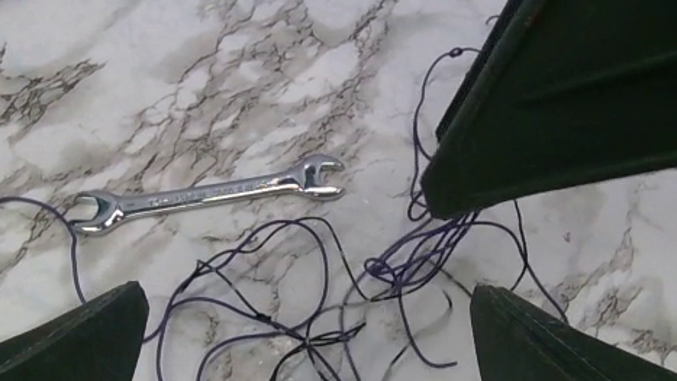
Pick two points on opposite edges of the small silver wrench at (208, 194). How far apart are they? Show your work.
Real span ~ 12.4 cm
Endpoints: (96, 211), (322, 177)
Span in pixels = sqrt((322 - 96)**2 + (211 - 177)**2) = 229 px
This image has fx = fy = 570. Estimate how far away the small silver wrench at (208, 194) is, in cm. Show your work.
Distance from the camera = focal length * real span / span in pixels = 570 * 12.4 / 229 = 30.9 cm
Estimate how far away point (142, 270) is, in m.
0.287
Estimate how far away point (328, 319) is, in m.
0.294
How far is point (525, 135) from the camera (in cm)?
14.2
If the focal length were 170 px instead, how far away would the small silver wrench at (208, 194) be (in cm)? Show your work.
Distance from the camera = focal length * real span / span in pixels = 170 * 12.4 / 229 = 9.2 cm
